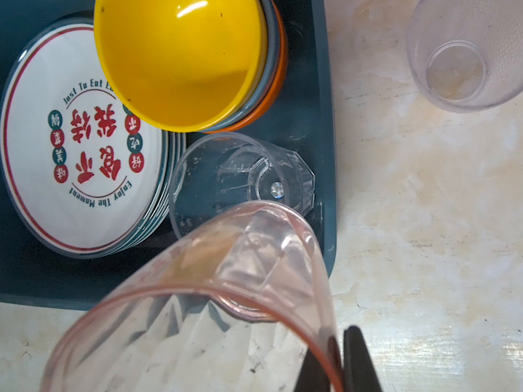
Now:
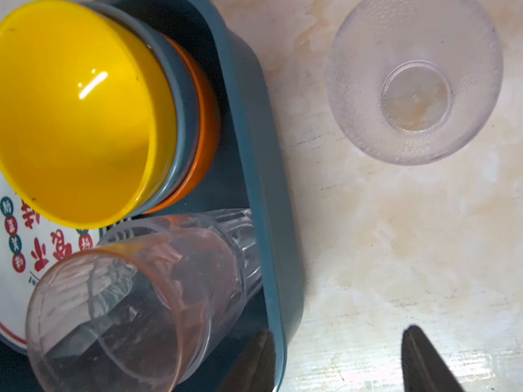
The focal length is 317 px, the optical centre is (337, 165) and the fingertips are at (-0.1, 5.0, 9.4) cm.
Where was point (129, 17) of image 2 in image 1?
out of view
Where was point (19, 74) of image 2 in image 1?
out of view
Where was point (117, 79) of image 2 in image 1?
[214, 9]
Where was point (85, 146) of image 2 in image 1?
[172, 63]
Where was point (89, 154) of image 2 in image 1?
[174, 71]
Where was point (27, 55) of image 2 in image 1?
out of view
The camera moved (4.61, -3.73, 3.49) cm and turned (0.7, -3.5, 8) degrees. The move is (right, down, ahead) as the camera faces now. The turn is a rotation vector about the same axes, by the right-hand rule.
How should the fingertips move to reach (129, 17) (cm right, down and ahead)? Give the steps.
Match in image 1: out of view, so can't triangulate
Estimated depth ≈ 16.8 cm
Right of the camera ≈ -11.0 cm
Down from the camera ≈ -7.3 cm
From the fingertips = (right, down, depth) - fingertips = (-11.0, -7.3, 16.8) - (-0.1, 5.0, 9.4) = (-10.9, -12.3, 7.4) cm
Would closing now pinch that exact spot? no
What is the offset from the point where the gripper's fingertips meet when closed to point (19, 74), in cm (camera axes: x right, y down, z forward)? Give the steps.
Match in image 1: out of view, so can't triangulate
Estimated depth ≈ 17.8 cm
Right of the camera ≈ -17.9 cm
Down from the camera ≈ -4.8 cm
From the fingertips = (right, down, depth) - fingertips = (-17.9, -4.8, 17.8) - (-0.1, 5.0, 9.4) = (-17.8, -9.8, 8.4) cm
Would closing now pinch that exact spot? no
